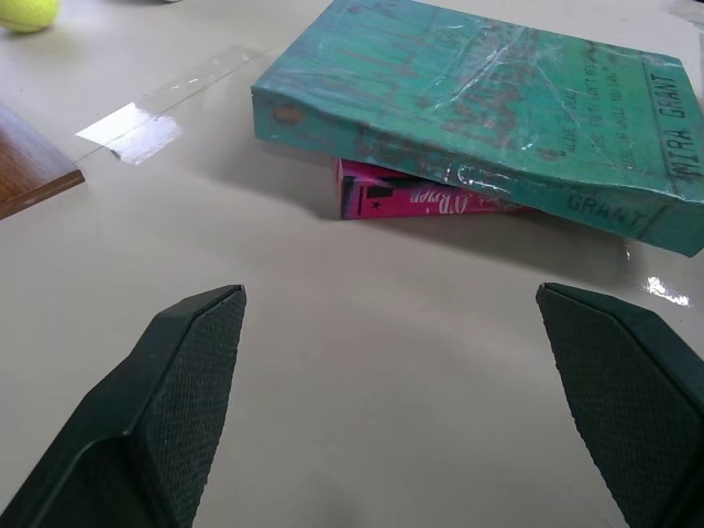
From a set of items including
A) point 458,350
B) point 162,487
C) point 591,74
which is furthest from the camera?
point 591,74

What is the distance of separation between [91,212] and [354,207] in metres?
0.128

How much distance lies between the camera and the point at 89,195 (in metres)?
0.218

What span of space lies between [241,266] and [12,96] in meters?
0.217

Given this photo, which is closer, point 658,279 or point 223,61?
point 658,279

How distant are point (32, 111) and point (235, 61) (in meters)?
0.142

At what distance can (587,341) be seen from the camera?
0.082m

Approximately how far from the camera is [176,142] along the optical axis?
9.95 inches

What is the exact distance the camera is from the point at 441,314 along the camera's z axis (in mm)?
187

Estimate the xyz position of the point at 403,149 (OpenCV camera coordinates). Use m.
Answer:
(0.023, -0.053, 0.195)

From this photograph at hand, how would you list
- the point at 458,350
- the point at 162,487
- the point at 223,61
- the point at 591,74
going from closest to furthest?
the point at 162,487, the point at 458,350, the point at 591,74, the point at 223,61

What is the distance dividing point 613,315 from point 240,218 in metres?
0.175

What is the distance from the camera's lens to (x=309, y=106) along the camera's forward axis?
0.196 m

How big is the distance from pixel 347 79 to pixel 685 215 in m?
0.165

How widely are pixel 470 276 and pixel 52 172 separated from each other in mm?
219

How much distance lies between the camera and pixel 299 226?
8.46 inches

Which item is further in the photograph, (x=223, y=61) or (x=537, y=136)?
(x=223, y=61)

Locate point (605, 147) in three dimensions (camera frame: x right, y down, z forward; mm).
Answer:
(119, -55, 202)

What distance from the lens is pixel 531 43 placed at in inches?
10.53

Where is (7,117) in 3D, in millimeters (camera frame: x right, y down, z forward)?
(-202, -87, 250)

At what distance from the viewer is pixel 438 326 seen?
18.2cm

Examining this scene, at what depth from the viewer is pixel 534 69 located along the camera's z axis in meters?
0.246
